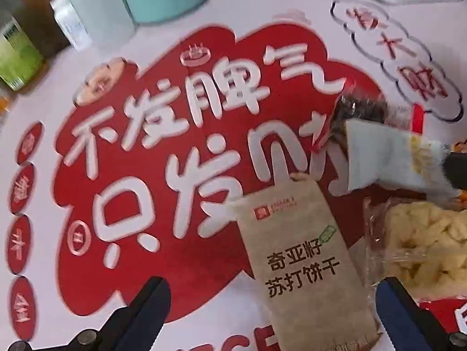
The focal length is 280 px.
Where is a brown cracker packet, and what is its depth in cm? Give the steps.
Location: (308, 283)
Endpoints: (259, 295), (353, 263)
Size in the image = sqrt((353 - 259)^2 + (295 - 263)^2) = 99 px
Physical size: about 5.7 cm
Distance from the camera = focal length * physical size / size in the image = 280 * 5.7 / 99 = 16.1 cm
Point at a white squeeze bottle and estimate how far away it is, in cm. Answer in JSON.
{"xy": [96, 2], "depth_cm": 21.8}
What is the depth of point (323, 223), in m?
0.16
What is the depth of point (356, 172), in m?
0.16
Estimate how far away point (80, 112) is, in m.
0.24
